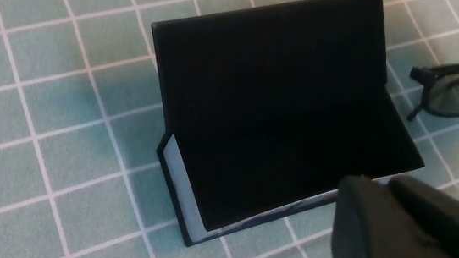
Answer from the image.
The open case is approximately 0.156 m in width.
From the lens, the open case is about 0.328 m away.
